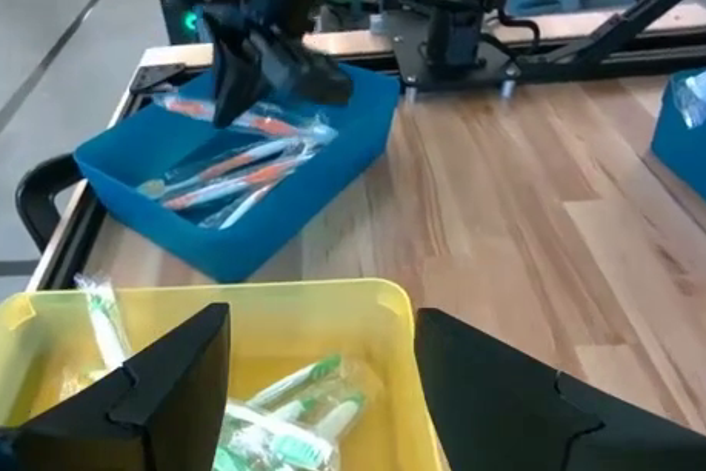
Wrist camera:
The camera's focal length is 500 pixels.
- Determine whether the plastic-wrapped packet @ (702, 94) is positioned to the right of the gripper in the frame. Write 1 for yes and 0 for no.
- 1
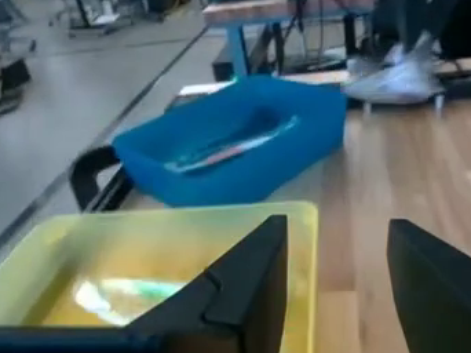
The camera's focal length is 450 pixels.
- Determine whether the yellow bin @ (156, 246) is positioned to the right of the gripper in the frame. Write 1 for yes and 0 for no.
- 0
